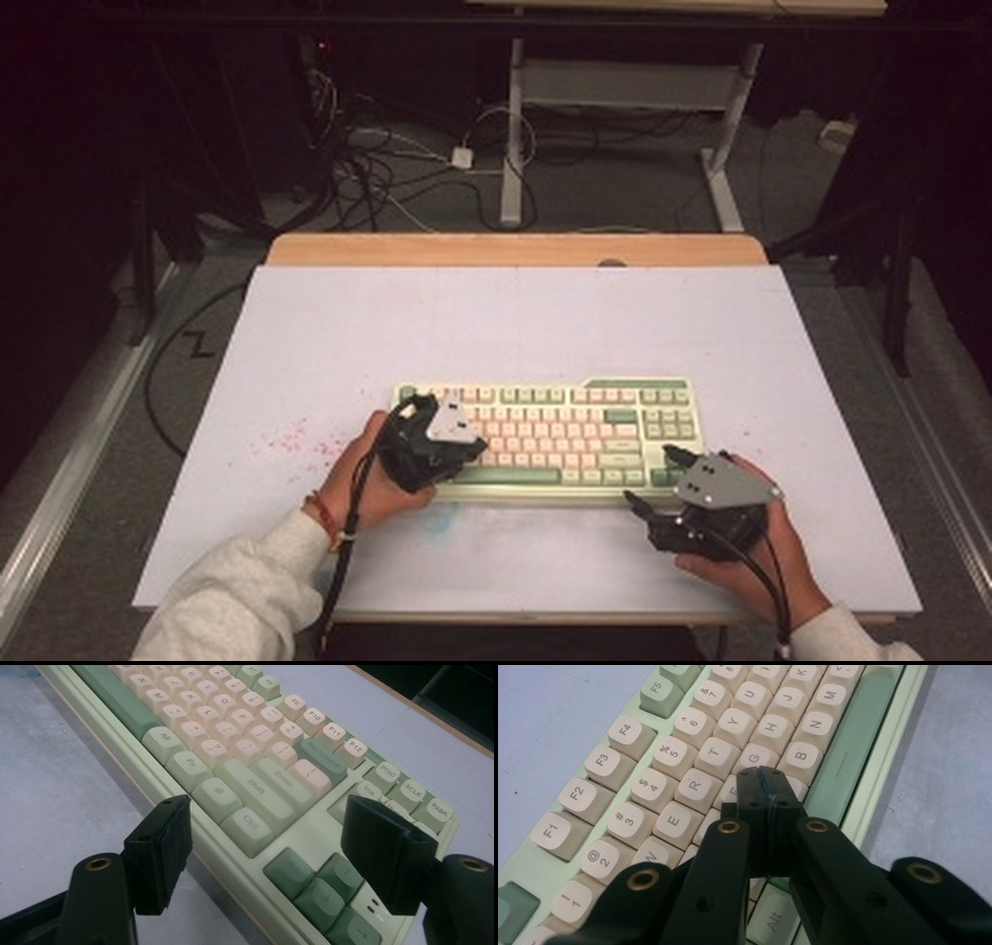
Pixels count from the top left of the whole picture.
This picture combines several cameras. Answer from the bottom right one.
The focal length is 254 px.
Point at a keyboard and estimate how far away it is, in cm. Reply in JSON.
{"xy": [672, 752], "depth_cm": 12.0}
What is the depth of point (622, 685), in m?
0.19
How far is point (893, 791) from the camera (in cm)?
13.3
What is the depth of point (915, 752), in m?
0.14
